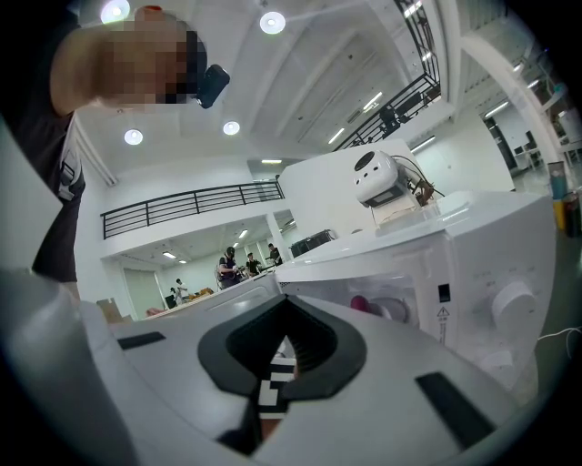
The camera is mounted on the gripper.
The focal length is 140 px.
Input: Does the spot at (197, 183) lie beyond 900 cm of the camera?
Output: nope
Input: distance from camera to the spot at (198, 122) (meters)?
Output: Close to 3.304 m.
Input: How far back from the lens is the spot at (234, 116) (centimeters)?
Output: It's about 370.3 cm away.
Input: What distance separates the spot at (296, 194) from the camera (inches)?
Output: Looks like 173.0 in.
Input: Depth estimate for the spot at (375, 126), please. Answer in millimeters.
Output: The camera is 3159 mm from the spot at (375, 126).
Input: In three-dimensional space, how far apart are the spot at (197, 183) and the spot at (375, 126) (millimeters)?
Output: 5689 mm or so.
